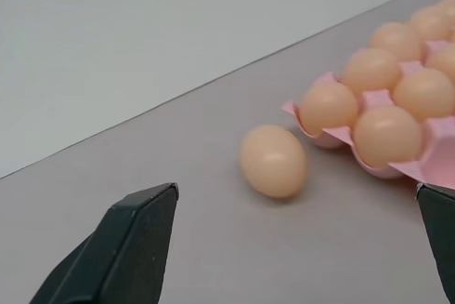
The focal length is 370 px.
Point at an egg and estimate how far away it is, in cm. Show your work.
Location: (274, 161)
Endpoints: (273, 125), (273, 198)
Span in the image = 198 - 125 = 73 px
Physical span ≈ 4.3 cm
Depth = focal length · physical span / span in the image = 370 · 4.3 / 73 = 21.8 cm
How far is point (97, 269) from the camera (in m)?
0.06
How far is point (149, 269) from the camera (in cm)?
7.9
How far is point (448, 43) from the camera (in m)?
0.28
